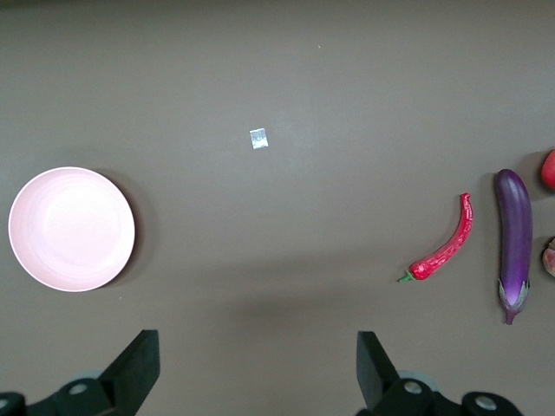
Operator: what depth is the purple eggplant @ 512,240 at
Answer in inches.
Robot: It's about 20.6 in away.
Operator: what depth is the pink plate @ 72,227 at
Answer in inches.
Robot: It's about 21.6 in away.
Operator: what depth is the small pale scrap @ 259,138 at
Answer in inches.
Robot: It's about 21.2 in away.
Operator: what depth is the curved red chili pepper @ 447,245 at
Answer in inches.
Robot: It's about 21.1 in away.
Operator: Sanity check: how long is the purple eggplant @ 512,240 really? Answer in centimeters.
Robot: 22.9 cm end to end.
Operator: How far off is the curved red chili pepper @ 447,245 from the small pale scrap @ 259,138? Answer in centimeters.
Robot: They're about 34.6 cm apart.
